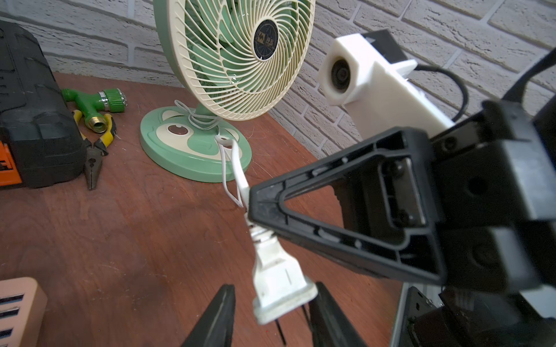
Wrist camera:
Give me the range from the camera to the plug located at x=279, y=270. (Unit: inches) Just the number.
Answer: 3
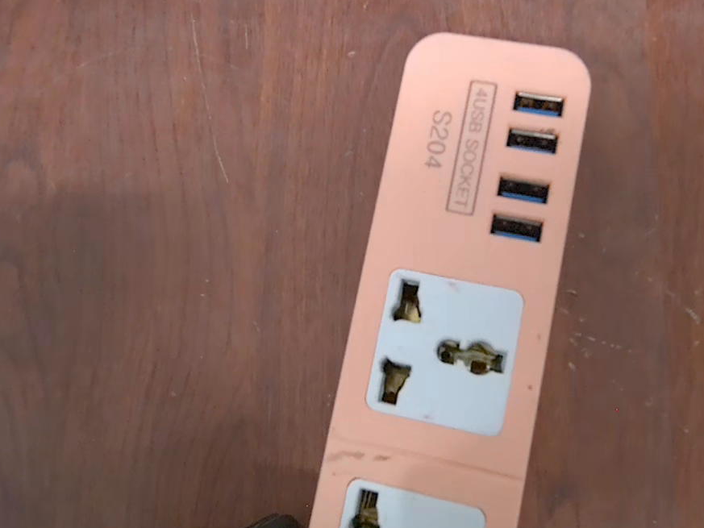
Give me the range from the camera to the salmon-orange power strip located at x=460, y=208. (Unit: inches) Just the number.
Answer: 5
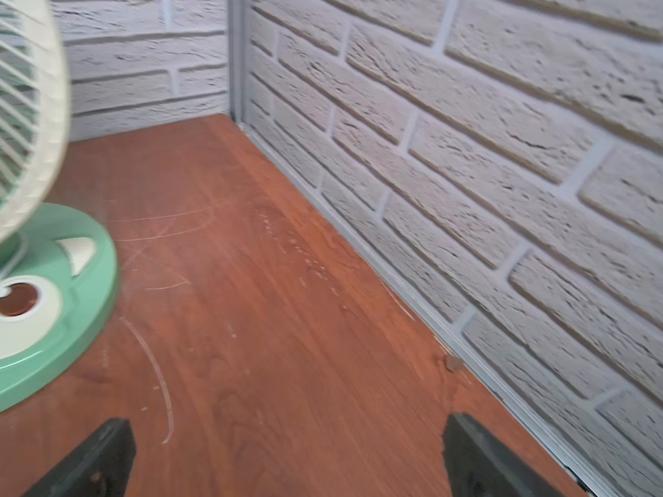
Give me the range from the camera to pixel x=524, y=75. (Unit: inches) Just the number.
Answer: 11
